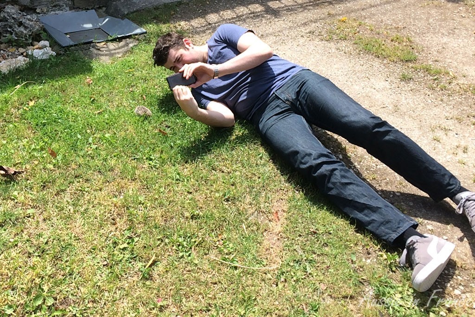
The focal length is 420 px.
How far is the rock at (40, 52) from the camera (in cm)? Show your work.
Edge pixels: (31, 55), (54, 51)
Real size ≈ 25.8 cm
Size in the image = sqrt((54 - 31)^2 + (55 - 51)^2) = 23 px
Distance = focal length * real size / size in the image = 420 * 25.8 / 23 = 471.1 cm
